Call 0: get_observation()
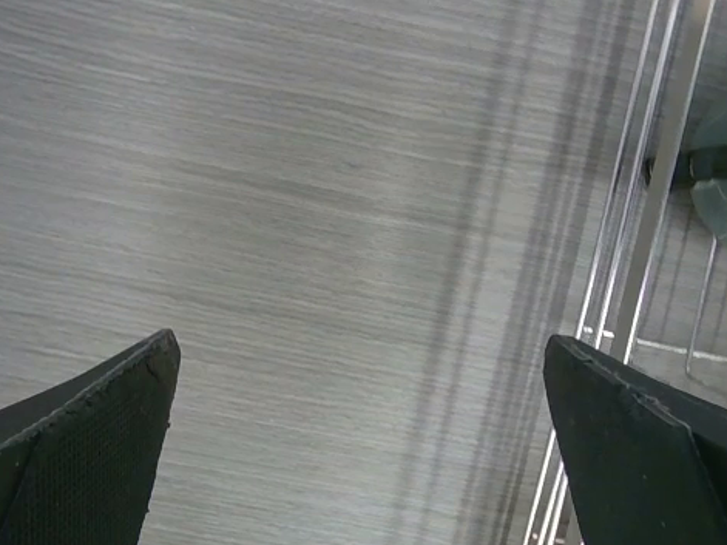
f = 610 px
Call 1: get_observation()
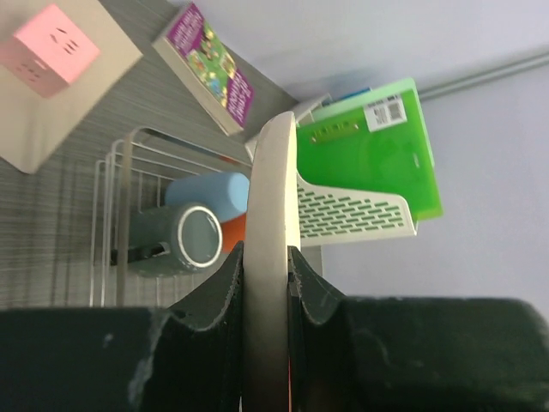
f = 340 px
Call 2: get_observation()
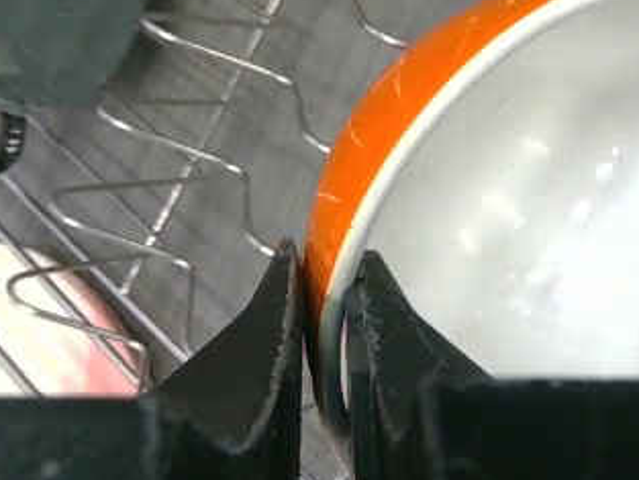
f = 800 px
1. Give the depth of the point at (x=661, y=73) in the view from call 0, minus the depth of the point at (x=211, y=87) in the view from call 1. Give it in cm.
-26.2 cm
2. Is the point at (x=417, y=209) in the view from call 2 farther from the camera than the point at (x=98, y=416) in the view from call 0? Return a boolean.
true
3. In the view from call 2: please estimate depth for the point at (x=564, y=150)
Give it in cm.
18.5 cm
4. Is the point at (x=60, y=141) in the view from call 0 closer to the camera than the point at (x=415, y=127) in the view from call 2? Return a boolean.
false
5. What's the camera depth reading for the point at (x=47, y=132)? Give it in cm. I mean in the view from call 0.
31.4 cm
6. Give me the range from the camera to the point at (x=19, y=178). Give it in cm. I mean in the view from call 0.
31.6 cm
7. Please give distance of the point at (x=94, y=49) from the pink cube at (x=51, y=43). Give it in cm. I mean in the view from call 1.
4.4 cm
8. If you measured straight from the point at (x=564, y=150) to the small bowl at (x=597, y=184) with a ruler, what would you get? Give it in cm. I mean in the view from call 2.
1.2 cm
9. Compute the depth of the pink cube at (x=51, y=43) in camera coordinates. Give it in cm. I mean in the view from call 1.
32.9 cm
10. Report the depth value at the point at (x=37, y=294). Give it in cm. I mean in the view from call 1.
33.9 cm
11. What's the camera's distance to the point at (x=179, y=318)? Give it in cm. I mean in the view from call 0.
31.9 cm
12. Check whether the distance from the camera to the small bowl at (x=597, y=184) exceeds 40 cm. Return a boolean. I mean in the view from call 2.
false
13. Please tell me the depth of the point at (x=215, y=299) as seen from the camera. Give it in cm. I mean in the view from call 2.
31.2 cm
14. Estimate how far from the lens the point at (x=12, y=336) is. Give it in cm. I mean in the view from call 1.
3.2 cm
